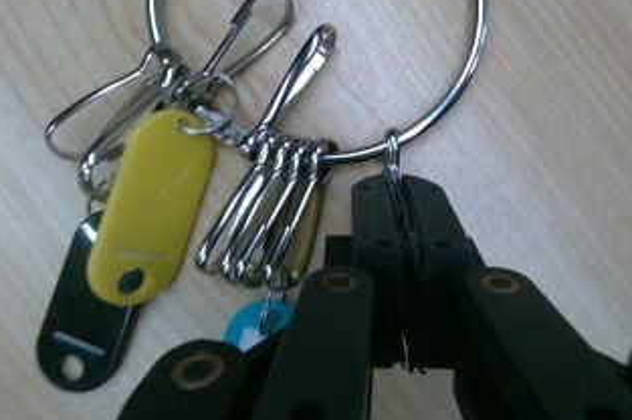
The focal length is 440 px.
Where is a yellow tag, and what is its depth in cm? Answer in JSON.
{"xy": [168, 158], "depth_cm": 10.5}
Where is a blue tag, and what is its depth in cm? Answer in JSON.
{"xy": [243, 334], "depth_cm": 10.9}
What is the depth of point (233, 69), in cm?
11.6
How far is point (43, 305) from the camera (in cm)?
11.2
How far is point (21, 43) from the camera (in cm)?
11.7
